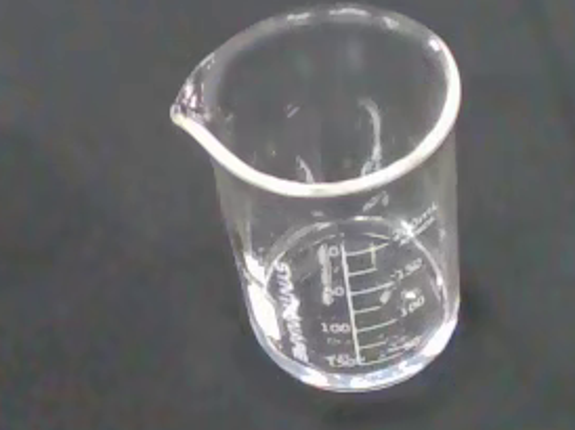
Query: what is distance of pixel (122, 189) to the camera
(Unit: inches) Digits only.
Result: 17.2
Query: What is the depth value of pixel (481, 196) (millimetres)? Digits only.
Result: 418
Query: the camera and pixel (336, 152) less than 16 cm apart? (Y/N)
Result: N
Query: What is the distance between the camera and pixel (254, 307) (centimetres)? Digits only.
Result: 36.6
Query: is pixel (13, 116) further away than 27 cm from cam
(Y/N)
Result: Y
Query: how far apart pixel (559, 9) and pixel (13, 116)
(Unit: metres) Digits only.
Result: 0.202
